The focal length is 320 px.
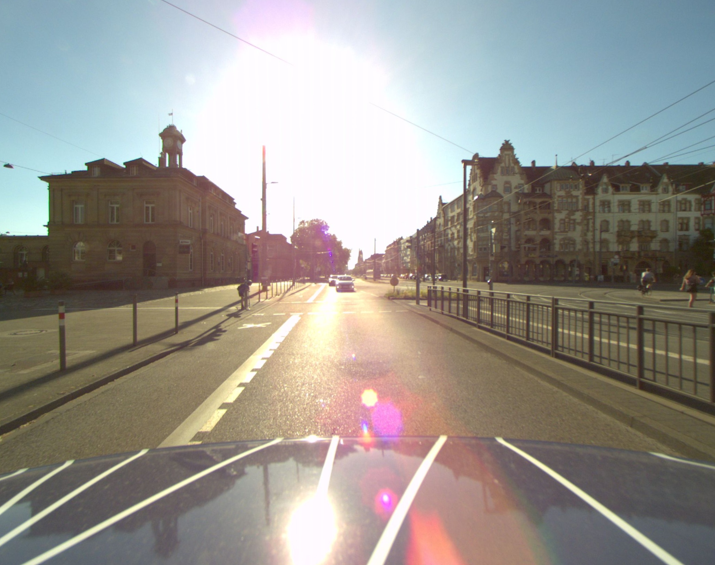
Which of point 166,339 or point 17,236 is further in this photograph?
point 17,236

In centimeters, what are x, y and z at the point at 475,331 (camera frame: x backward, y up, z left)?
(-855, -127, -300)

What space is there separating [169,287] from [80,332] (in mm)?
20678

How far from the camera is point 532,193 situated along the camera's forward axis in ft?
192

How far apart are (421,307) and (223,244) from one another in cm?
3093

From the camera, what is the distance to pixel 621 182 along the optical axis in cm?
5999

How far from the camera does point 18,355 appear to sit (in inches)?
239

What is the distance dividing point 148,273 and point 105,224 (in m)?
5.84

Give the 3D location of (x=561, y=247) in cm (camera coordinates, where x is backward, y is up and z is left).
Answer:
(-5758, 602, -3479)

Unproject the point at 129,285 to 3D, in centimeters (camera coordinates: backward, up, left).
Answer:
(-2631, -32, 1998)

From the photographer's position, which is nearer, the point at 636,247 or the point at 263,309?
the point at 263,309

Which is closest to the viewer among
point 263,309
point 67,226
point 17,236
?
point 263,309

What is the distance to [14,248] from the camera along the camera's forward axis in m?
32.4

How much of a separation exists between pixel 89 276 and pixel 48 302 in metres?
11.5

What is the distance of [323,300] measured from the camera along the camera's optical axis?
19.2m

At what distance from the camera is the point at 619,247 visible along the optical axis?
60308 mm

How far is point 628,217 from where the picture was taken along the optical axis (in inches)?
2372

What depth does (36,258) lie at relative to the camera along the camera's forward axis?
3257 cm

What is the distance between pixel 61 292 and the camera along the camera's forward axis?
22359 mm

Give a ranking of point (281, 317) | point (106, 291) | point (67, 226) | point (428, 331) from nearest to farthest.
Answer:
point (428, 331) → point (281, 317) → point (106, 291) → point (67, 226)

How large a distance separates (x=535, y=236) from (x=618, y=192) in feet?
57.4

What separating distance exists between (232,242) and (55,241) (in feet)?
57.9
